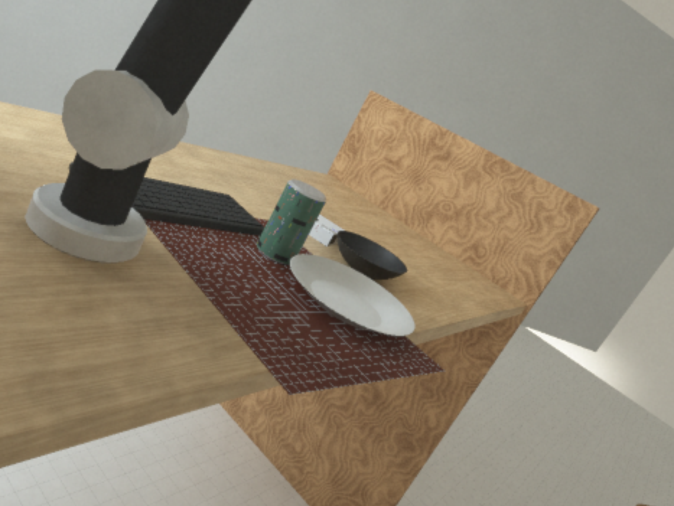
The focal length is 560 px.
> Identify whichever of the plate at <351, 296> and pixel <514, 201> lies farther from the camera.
pixel <514, 201>
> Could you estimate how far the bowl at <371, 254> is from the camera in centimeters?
110.0 centimeters
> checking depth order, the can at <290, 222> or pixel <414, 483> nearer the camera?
the can at <290, 222>
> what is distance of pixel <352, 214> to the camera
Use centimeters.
142.5 centimeters
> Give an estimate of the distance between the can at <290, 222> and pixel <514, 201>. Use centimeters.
83.3 centimeters
